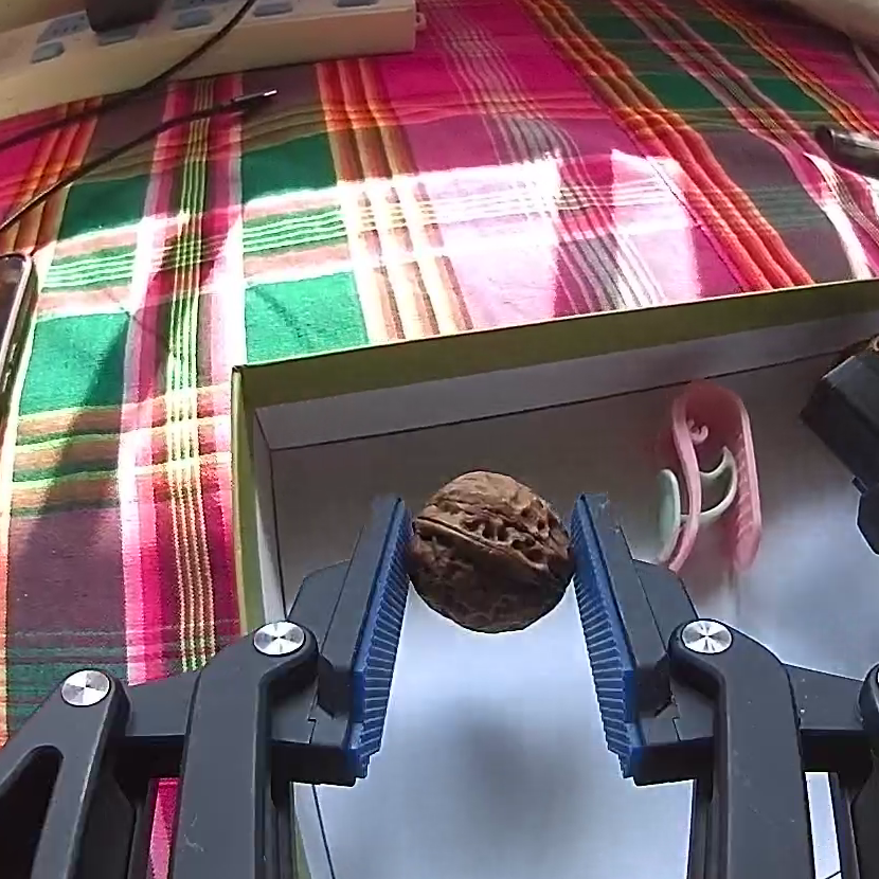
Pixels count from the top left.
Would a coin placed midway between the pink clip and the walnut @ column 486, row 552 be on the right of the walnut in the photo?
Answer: yes
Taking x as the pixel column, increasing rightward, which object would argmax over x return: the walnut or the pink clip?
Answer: the pink clip
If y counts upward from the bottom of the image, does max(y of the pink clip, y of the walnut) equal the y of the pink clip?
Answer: yes
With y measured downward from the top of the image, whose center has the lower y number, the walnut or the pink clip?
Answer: the pink clip
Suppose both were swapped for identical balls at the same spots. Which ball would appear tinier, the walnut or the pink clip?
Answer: the pink clip
